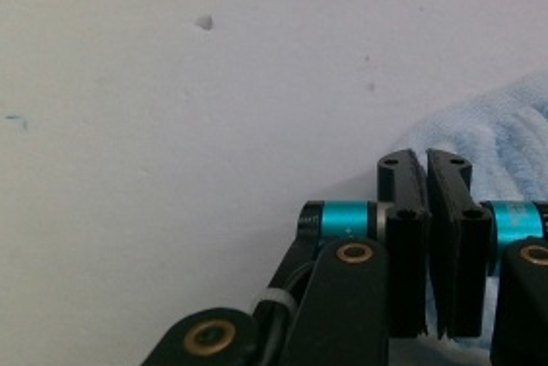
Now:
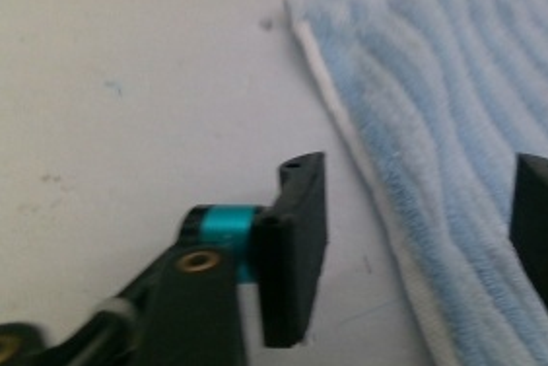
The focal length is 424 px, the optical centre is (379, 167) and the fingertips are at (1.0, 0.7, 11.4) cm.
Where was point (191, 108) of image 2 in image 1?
[114, 136]
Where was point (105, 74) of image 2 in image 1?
[7, 105]
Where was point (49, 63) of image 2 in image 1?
out of view
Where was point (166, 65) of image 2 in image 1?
[83, 85]
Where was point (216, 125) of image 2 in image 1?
[145, 155]
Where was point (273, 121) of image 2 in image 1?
[214, 143]
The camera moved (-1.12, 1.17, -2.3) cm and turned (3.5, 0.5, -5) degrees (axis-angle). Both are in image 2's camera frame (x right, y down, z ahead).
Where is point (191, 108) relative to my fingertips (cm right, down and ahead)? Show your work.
In image 1: (114, 136)
Lens distortion: small
With the camera's turn undone = (114, 136) rotated by (-3.5, -0.5, 5) degrees = (113, 139)
Shift in x = 113 − 191 = -78 px
Pixels from centre = 113 − 379 = -266 px
Depth = (focal length × move right − pixels from centre × move ahead) / shift = (424 × (-1.12) − (-266) × (-2.3)) / (-78) = (-474.88 − 611.8) / (-78) = -1086.68 / (-78) = 13.9 cm
Right of the camera = (x − centre x) × depth / focal length = (191 − 379) × 13.9 / 424 = -6.2 cm
Down from the camera = (y − centre y) × depth / focal length = (108 − 167) × 13.9 / 424 = -1.9 cm
From the fingertips = (right, down, depth) − fingertips = (-6.2, -1.9, 13.9) − (1.0, 0.7, 11.4) = (-7.2, -2.6, 2.5) cm
If I closed now, would that point be between the fingertips? no
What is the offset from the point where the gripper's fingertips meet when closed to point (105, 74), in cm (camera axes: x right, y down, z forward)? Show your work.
In image 1: (7, 105)
Lens distortion: small
With the camera's turn undone = (7, 105) rotated by (-3.5, -0.5, 5) degrees = (10, 99)
Shift in x = 10 − 105 = -95 px
Pixels from centre = 10 − 379 = -369 px
Depth = (focal length × move right − pixels from centre × move ahead) / shift = (424 × (-1.12) − (-369) × (-2.3)) / (-95) = (-474.88 − 848.7) / (-95) = -1323.58 / (-95) = 13.9 cm
Right of the camera = (x − centre x) × depth / focal length = (105 − 379) × 13.9 / 424 = -9.0 cm
Down from the camera = (y − centre y) × depth / focal length = (74 − 167) × 13.9 / 424 = -3.0 cm
From the fingertips = (right, down, depth) − fingertips = (-9.0, -3.0, 13.9) − (1.0, 0.7, 11.4) = (-10.0, -3.7, 2.5) cm
If I closed now, would that point be between the fingertips? no
